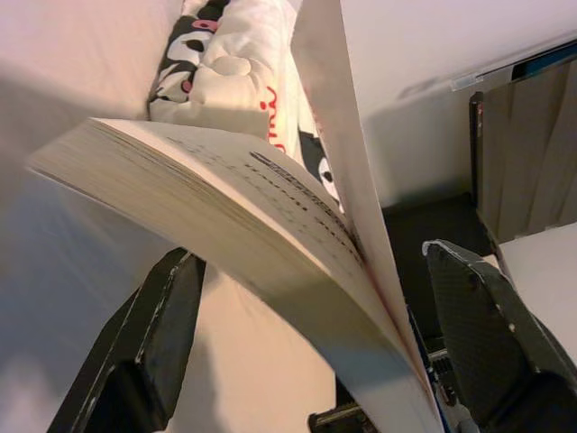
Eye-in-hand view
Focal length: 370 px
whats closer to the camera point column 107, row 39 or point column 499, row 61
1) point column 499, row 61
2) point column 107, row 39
2
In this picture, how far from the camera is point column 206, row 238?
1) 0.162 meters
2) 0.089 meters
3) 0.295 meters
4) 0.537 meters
2
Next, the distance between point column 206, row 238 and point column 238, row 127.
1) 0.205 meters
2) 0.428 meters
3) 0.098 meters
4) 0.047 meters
1
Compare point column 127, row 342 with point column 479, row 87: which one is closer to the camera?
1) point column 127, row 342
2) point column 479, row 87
1
